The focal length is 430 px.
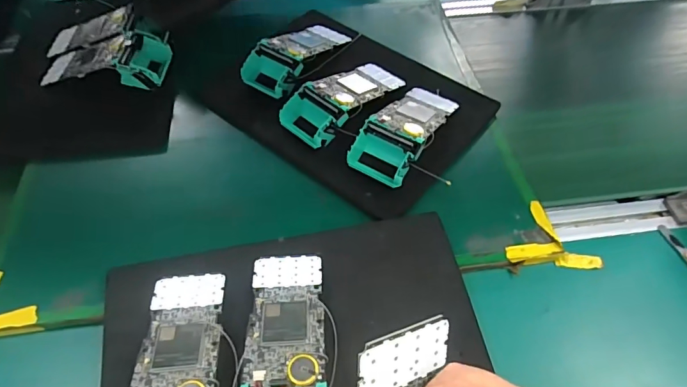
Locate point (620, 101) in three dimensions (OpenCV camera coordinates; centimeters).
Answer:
(96.6, -32.2, 150.1)

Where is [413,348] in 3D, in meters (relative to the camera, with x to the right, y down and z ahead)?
(0.041, 0.090, 0.250)

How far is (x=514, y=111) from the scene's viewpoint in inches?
33.43

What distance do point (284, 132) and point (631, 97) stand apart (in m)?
1.42

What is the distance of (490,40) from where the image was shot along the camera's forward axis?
78.9 centimetres

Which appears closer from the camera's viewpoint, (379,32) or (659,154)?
(379,32)

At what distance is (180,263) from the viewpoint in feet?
1.45

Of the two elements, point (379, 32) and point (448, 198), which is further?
point (379, 32)

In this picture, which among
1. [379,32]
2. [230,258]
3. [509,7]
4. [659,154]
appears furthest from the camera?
[659,154]

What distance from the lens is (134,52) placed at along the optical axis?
600 mm

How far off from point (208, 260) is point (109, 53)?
34.8 centimetres

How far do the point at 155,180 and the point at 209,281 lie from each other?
0.582ft

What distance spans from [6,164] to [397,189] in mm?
600

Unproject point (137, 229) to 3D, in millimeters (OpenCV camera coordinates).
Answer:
(-237, 41, 492)

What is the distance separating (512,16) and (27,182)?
0.79 meters

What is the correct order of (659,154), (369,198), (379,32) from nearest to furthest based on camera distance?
(369,198) → (379,32) → (659,154)

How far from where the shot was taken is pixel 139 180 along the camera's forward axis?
0.52 m

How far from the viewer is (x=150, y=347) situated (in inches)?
14.54

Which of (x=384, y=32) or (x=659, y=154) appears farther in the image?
(x=659, y=154)

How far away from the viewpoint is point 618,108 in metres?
1.49

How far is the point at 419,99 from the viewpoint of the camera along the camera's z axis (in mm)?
560

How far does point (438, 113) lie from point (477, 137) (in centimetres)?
6.0

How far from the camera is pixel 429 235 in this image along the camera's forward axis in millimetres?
457
